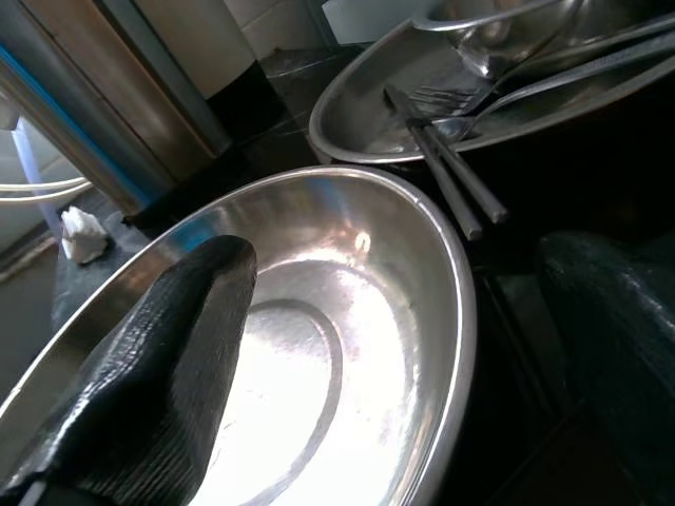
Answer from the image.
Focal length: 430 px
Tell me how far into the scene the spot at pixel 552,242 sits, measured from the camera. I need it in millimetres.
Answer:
The depth is 90mm.
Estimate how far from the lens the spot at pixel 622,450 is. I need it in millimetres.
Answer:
Looks like 68mm.
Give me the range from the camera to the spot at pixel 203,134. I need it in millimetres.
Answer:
299mm, roughly.
